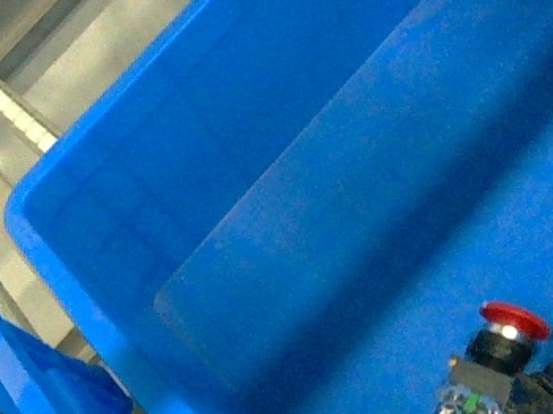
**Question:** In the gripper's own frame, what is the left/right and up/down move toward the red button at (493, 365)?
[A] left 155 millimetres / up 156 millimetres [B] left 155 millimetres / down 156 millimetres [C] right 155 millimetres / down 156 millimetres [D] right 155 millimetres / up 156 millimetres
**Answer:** C

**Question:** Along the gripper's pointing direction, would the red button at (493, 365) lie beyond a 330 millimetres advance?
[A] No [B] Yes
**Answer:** A

